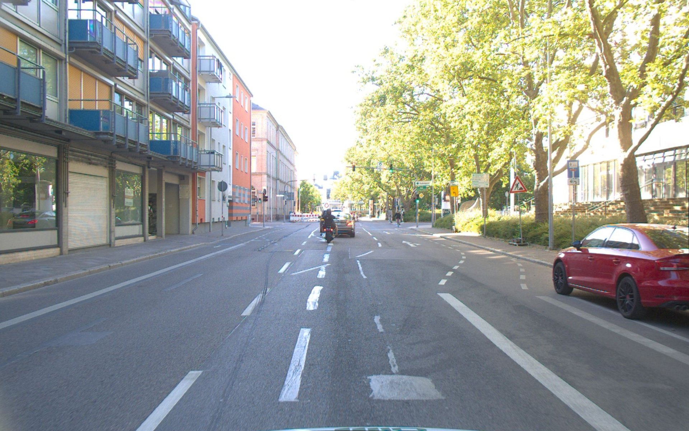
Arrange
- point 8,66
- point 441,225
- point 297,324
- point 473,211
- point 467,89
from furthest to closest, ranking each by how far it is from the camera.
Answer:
point 441,225 → point 473,211 → point 467,89 → point 8,66 → point 297,324

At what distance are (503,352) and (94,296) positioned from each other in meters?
7.80

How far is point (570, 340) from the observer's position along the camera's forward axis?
7168mm

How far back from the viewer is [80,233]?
19997 mm

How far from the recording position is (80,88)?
19943 millimetres

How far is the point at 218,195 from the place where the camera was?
41839 millimetres

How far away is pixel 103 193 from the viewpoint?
72.1ft

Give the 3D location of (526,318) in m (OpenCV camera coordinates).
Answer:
(2.61, 1.50, 8.56)

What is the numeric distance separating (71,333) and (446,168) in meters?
39.3

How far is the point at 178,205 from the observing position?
34611 millimetres

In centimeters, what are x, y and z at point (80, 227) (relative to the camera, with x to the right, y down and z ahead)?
(-930, 50, 2002)

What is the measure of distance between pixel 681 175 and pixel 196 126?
1391 inches

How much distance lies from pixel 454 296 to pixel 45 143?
1355cm

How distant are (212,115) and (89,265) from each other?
810 inches

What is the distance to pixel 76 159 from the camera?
1949cm

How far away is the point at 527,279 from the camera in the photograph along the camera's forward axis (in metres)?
13.8

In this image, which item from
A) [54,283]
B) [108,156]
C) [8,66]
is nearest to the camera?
[54,283]

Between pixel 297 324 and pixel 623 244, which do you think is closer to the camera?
pixel 297 324

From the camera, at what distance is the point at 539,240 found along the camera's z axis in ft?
82.2

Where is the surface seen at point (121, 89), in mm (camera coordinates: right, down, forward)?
(-9185, -4686, 23254)

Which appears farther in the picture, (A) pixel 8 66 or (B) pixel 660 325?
(A) pixel 8 66

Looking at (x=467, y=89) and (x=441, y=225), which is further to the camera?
(x=441, y=225)

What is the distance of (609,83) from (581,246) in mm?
9653
